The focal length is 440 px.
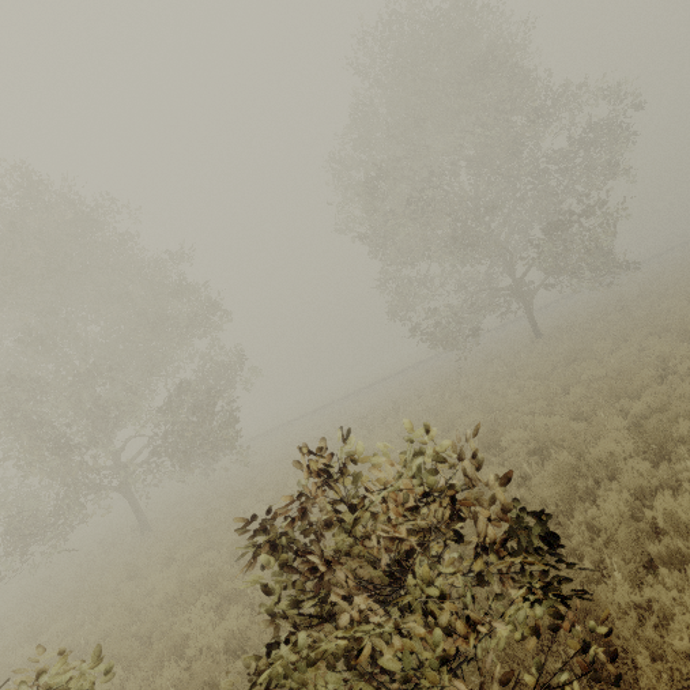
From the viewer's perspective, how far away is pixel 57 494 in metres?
16.9

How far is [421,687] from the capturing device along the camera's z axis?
340 centimetres

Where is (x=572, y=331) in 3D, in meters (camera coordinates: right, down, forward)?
(11.14, -0.78, 22.04)

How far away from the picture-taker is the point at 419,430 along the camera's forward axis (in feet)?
12.8

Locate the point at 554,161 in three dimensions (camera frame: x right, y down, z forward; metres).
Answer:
(9.66, -8.58, 20.13)

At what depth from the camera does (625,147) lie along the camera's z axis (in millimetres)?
19561

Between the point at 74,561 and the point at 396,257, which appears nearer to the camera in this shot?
the point at 74,561

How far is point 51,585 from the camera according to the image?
17306 mm

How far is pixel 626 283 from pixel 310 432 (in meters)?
24.8

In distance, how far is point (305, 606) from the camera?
3429 millimetres

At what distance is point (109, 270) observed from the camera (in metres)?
19.6

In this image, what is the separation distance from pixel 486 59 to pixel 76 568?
27.0 m

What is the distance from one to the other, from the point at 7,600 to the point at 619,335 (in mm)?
27039

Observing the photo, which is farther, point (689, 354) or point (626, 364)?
point (626, 364)

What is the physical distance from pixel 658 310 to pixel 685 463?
1467cm

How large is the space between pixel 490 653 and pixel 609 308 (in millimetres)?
27037

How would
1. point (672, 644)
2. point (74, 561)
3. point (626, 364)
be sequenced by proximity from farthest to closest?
point (74, 561)
point (626, 364)
point (672, 644)

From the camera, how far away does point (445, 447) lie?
384cm

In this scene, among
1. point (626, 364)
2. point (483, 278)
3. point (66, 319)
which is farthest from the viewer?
point (483, 278)

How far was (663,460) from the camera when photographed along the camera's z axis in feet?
23.2

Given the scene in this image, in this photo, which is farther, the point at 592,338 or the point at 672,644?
the point at 592,338
